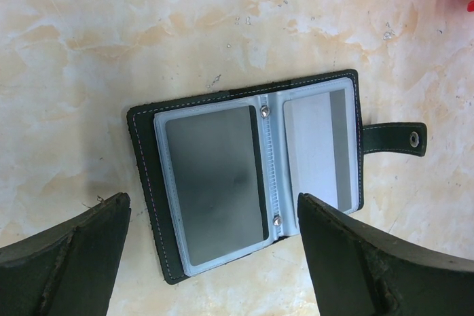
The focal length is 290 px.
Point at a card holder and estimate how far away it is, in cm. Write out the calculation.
Location: (238, 149)
Edges: (144, 197), (426, 132)
Span in pixels = √((426 - 144)² + (197 - 132)²) = 289 px
Real span ≈ 17.3 cm
Distance = focal length × real span / span in pixels = 290 × 17.3 / 289 = 17.4 cm
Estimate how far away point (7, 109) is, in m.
0.131
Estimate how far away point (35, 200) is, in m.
0.141
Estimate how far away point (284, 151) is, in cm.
18.0
